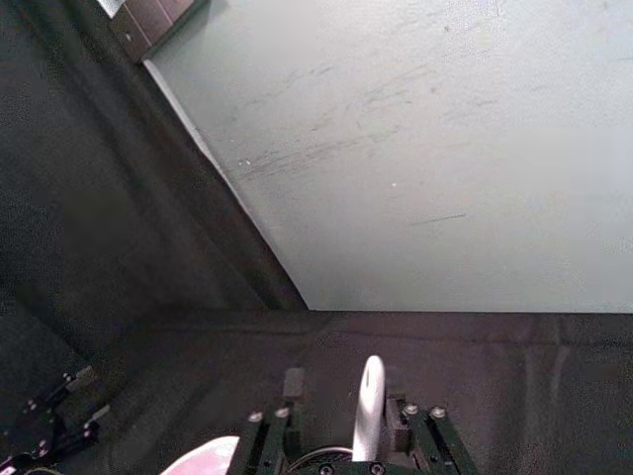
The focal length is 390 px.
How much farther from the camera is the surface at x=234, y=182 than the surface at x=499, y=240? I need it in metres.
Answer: Approximately 0.270m.
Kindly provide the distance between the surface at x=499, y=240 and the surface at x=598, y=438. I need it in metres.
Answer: Approximately 0.482m.
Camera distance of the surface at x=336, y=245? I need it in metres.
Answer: Approximately 0.927m.
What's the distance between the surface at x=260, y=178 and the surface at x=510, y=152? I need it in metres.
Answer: Approximately 0.539m.
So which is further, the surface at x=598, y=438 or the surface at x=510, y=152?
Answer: The surface at x=510, y=152.
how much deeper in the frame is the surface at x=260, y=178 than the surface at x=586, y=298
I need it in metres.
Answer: Approximately 0.233m.
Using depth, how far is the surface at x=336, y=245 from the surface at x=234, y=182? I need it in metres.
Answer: Approximately 0.302m.
